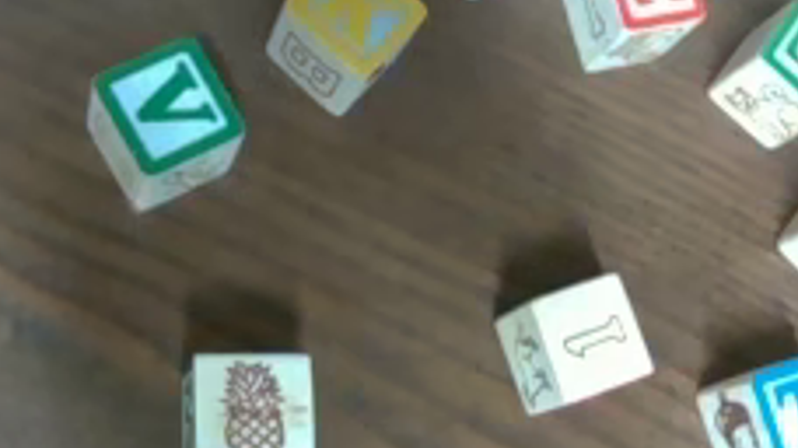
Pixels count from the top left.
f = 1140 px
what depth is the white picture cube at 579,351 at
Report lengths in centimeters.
31.4 cm
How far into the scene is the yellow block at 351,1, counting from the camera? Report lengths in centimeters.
31.1 cm
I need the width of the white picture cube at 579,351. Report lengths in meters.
0.036 m
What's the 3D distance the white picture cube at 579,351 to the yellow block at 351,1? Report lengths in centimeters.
11.4 cm
